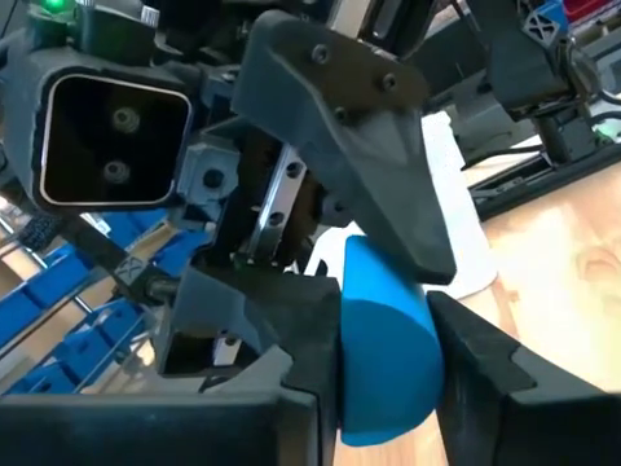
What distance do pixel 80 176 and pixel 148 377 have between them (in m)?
3.26

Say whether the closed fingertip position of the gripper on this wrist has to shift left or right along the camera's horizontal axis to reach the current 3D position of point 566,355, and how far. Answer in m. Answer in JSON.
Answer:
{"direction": "right", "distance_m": 0.163}

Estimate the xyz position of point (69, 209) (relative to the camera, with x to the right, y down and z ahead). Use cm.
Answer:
(-7.6, -0.8, 13.8)

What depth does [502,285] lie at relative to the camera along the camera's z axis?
38.6cm

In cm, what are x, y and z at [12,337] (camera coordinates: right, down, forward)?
(-177.4, 62.3, 261.8)

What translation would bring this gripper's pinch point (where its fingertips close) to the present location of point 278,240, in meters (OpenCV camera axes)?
(-0.031, -0.017, 0.057)

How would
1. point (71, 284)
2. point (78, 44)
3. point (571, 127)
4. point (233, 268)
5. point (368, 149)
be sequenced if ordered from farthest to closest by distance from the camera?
point (71, 284)
point (571, 127)
point (233, 268)
point (78, 44)
point (368, 149)

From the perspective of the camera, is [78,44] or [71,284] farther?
[71,284]

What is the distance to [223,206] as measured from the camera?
0.515ft

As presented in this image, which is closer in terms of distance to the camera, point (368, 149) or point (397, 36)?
point (368, 149)

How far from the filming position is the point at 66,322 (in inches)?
131.53

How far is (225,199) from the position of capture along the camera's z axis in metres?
0.15

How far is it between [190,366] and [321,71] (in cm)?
12.9

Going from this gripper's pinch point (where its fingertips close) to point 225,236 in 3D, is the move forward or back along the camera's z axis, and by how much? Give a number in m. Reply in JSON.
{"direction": "forward", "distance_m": 0.052}

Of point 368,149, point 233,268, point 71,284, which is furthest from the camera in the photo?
point 71,284

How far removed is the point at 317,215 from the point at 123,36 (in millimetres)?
89

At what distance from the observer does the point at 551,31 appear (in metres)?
0.40

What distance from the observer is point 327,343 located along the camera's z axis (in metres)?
0.07

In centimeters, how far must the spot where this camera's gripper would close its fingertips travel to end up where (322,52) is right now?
7.2

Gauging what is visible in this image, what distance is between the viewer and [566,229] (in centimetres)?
39.5

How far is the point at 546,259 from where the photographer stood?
37.7cm

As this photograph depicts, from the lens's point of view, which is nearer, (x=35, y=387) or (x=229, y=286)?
(x=229, y=286)

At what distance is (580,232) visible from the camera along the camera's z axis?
379 mm

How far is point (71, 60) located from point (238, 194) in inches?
2.47

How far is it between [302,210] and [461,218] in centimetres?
25.5

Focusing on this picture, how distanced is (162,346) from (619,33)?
2341 mm

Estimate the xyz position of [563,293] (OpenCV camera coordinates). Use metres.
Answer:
(0.211, 0.050, 0.332)
